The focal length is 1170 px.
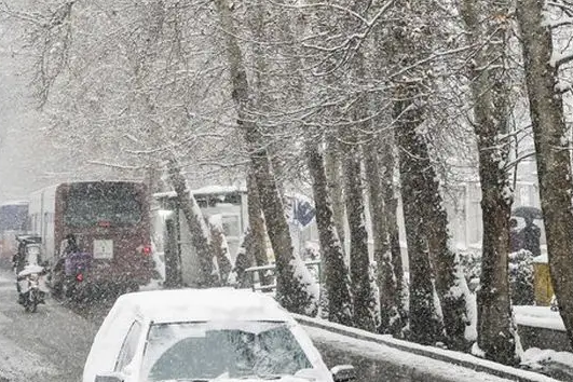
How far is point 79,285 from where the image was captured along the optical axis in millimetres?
33602

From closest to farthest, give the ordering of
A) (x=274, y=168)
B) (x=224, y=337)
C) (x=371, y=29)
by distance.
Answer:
(x=224, y=337)
(x=371, y=29)
(x=274, y=168)

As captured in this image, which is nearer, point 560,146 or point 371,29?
point 560,146

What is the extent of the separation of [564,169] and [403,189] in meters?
5.87

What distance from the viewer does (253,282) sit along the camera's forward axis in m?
33.2

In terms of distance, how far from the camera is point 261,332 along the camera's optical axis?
30.7 ft

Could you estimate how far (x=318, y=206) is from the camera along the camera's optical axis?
81.7 ft

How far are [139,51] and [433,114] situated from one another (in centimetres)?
1242

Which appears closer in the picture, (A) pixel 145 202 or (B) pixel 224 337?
(B) pixel 224 337

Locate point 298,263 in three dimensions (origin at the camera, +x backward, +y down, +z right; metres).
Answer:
(-27.00, 1.67, 0.28)

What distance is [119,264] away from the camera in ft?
115

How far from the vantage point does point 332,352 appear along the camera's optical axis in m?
18.8

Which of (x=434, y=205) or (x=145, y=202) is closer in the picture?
(x=434, y=205)

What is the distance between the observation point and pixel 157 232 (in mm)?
54346

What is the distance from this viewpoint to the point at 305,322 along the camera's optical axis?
925 inches

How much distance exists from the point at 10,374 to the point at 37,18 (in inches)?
296

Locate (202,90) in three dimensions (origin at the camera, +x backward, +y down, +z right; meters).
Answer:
(-30.09, -2.55, -2.12)

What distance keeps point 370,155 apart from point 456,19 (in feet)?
20.1

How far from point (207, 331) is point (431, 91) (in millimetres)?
9935

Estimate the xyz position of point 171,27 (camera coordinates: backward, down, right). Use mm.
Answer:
(-25322, -3474, -2439)

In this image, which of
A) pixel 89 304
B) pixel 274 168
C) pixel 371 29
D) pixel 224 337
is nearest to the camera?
pixel 224 337

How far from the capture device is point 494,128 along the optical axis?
17023 mm

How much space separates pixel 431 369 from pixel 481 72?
4.26 meters
